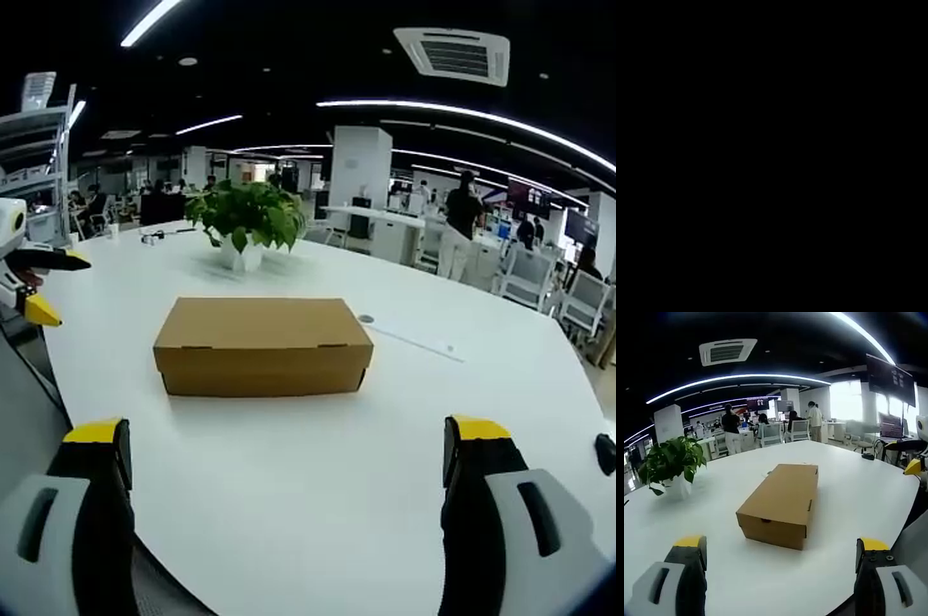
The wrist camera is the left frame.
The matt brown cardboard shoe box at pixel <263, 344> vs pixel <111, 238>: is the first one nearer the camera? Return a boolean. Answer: True
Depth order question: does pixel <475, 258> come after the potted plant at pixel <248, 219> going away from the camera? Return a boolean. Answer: True
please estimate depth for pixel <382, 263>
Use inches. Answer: Pixel <382, 263> sits about 42.9 inches away.
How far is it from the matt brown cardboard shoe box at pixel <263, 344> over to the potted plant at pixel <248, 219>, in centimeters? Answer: I get 52.2 centimeters.
